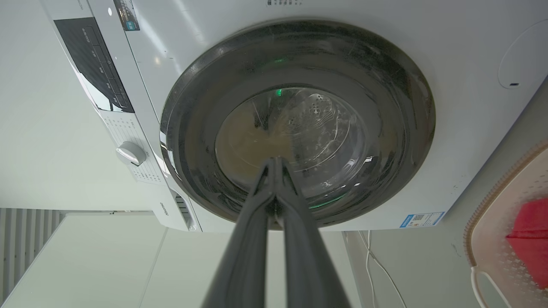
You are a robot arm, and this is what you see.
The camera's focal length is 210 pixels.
Operator: Is the separation between pixel (127,51) and the camera under 80 centimetres?
A. No B. Yes
Robot: B. Yes
Operator: If you measured from the camera, would pixel (404,238) or pixel (308,156) be closer?
A. pixel (308,156) B. pixel (404,238)
Robot: A. pixel (308,156)
Operator: How far is pixel (365,270) from where the picture was taken?
A. 56.6 centimetres B. 26.2 centimetres C. 264.5 centimetres D. 122.3 centimetres
Robot: D. 122.3 centimetres
Operator: Ranking pixel (427,253) and pixel (105,291) by distance from the camera, which comes out farther?
A. pixel (105,291) B. pixel (427,253)
Robot: A. pixel (105,291)
